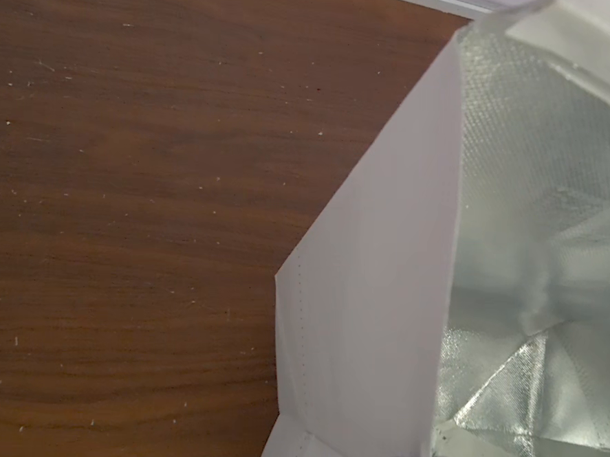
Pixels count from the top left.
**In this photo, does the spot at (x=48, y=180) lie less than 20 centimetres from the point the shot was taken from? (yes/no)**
No.

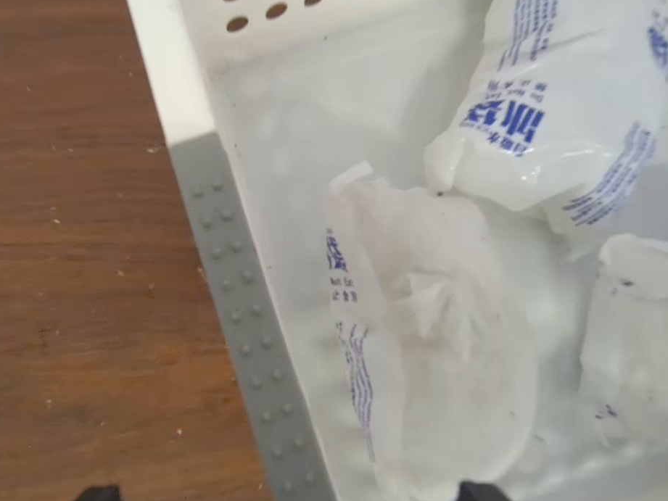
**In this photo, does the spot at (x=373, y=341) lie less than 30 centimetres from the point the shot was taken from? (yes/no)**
Yes.

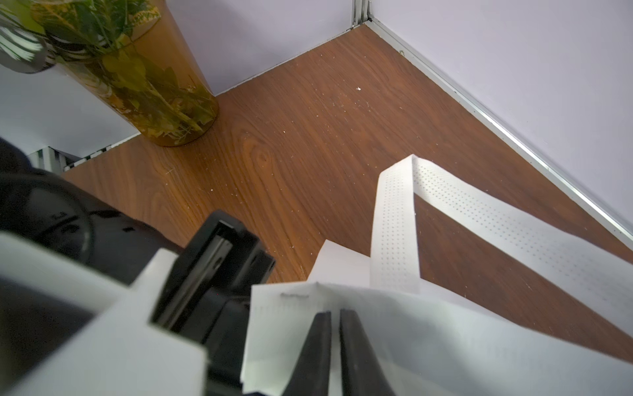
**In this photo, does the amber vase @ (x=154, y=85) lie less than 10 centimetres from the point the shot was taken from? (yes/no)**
No.

